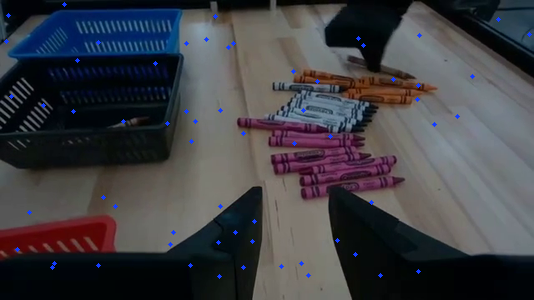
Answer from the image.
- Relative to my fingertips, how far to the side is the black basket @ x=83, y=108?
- left by 21.0 cm
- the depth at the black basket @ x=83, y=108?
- 28.8 cm
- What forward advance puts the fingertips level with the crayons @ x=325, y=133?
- 15.7 cm
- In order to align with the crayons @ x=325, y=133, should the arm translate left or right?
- right
